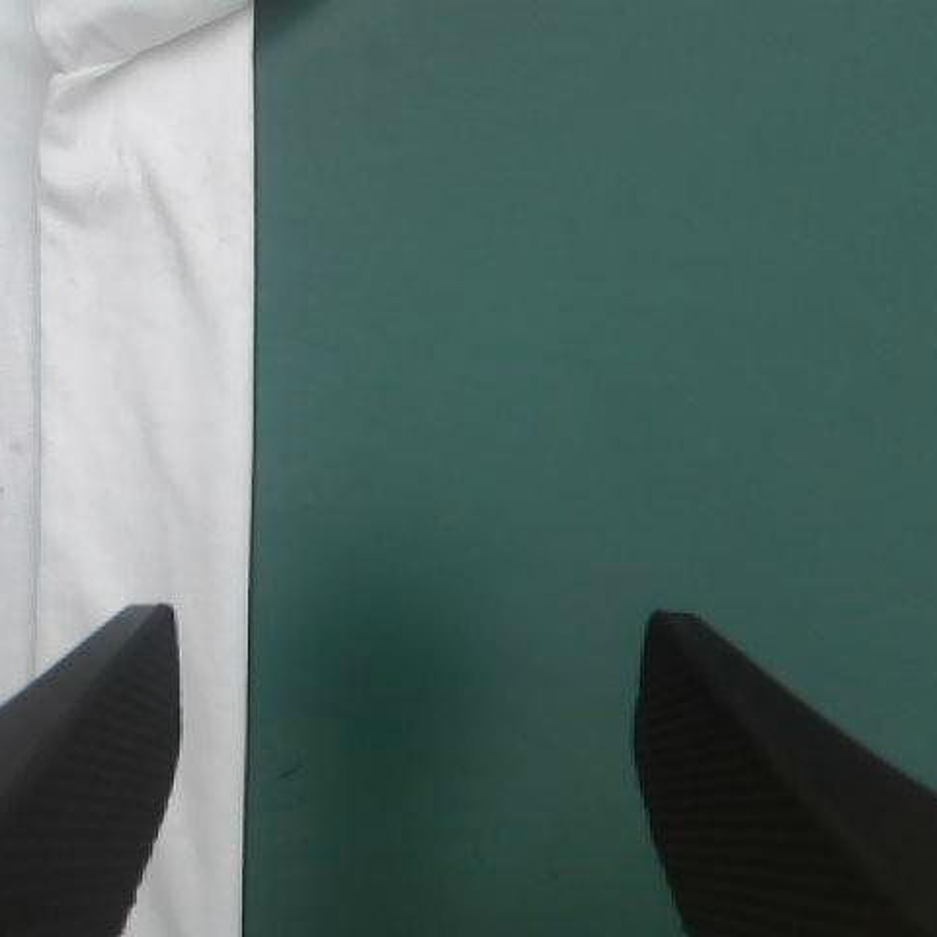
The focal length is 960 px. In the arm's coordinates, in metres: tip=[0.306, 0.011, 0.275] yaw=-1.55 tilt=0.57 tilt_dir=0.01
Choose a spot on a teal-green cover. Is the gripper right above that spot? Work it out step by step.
Teal-green cover: pixel (643, 291)
Spot straight below the gripper: (392, 643)
Offset right in the image ≈ 0.086 m
Offset up in the image ≈ 0.122 m
Image right, in the arm's axes = (cos(yaw), sin(yaw)) = (cos(-1.55), sin(-1.55)) = (0.021, -1.000)
Image up, in the arm's axes = (-sin(yaw), cos(yaw)) = (1.000, 0.021)
Move = offset right · image right + offset up · image up = 0.086 · (0.021, -1.000) + 0.122 · (1.000, 0.021) = (0.124, -0.083) m
Goal = tip + move = (0.306, 0.011) + (0.124, -0.083) = (0.430, -0.072) m
Distance to move = √(0.124² + (-0.083)²) = 0.149 m
Lined up (within 0.02 m)? 0.149 ≥ 0.02, so no
